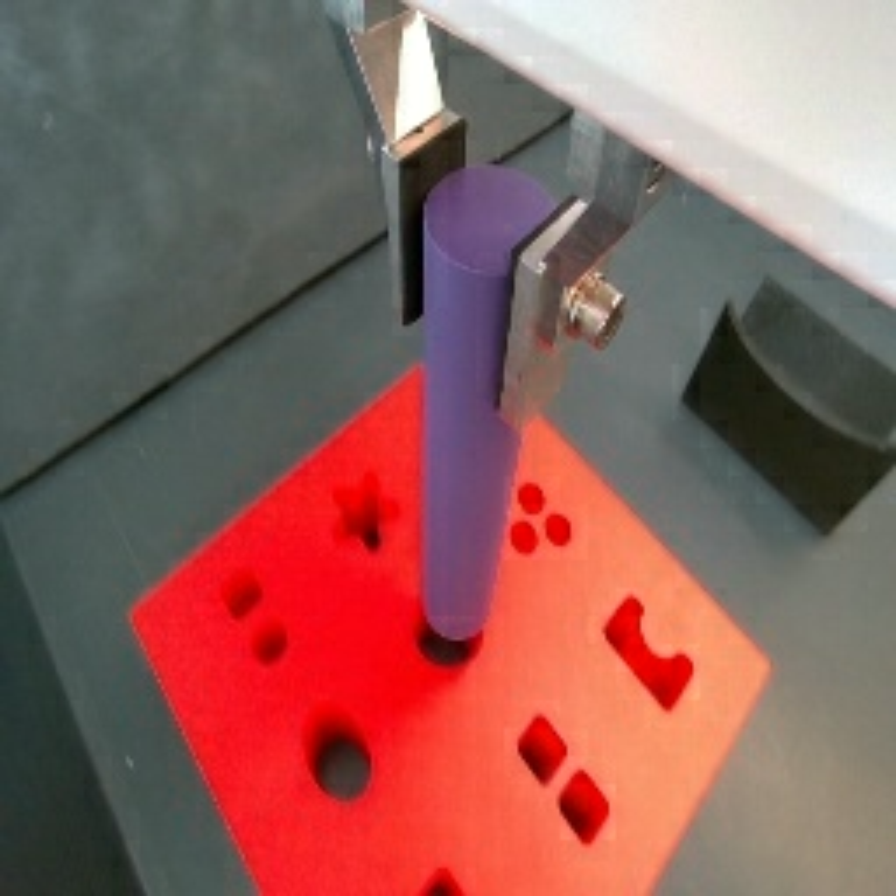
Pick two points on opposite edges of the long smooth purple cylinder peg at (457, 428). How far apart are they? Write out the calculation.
Real size ≈ 15.3 cm
Endpoints: (429, 621), (495, 170)
Apparent size = √((495 - 429)² + (621 - 170)²) = 456 px
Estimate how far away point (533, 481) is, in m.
0.313
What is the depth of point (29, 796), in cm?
23.2
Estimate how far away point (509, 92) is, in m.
0.525
